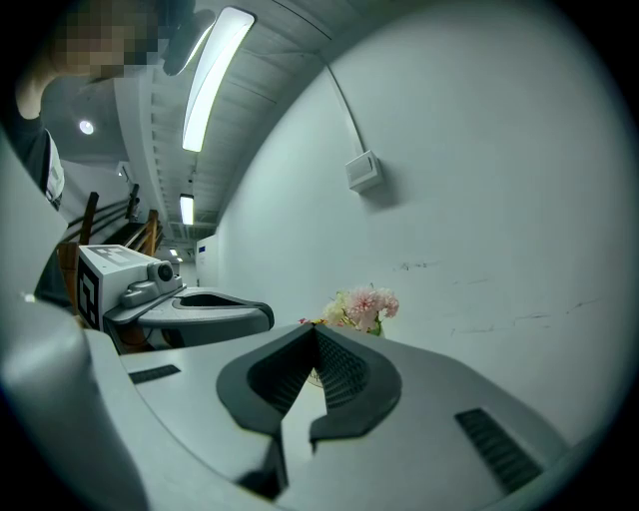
From the lens, the surface at 259,123 is about 121 centimeters away.
From where the picture was taken, the surface at 458,273 is about 23 centimeters away.
Between the surface at 196,172 and the surface at 261,157, the one that comes first in depth is the surface at 261,157.
The z-distance from the camera to the surface at 385,176 is 34 centimeters.
For the surface at 431,277 versus the surface at 212,178, the deeper object is the surface at 212,178.
The Euclidean distance from the surface at 259,123 to the surface at 212,178 measures 119 centimeters.
As the crow flies, the surface at 196,172 to the surface at 458,273 is 274 centimeters.
